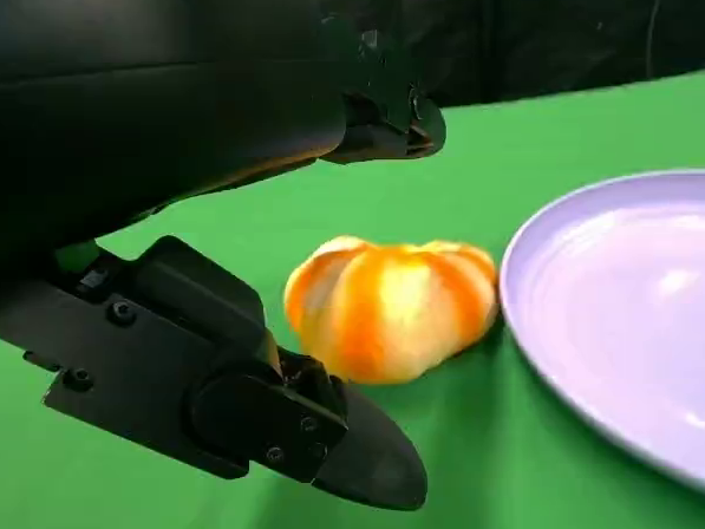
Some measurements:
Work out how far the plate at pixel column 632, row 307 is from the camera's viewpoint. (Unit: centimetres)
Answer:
21.5
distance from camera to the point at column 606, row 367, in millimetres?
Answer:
192
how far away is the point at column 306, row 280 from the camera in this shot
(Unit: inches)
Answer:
9.0
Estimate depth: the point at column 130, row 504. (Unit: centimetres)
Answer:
18.8
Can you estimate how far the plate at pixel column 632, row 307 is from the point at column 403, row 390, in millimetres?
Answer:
114
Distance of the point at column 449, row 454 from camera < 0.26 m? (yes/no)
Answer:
Yes
